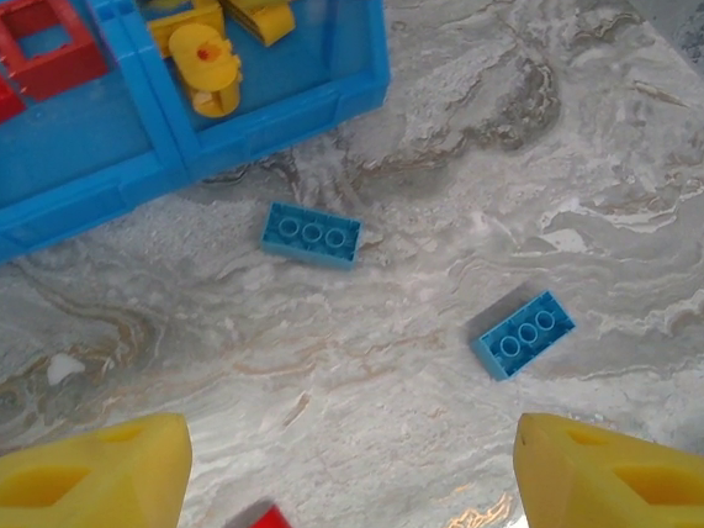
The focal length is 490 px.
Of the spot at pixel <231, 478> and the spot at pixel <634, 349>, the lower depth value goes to the spot at pixel <231, 478>.
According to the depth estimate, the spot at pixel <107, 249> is 12.8 inches from the camera.
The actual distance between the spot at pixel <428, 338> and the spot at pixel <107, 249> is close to 9.0 inches.
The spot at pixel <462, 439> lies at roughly 12.4 inches from the camera.
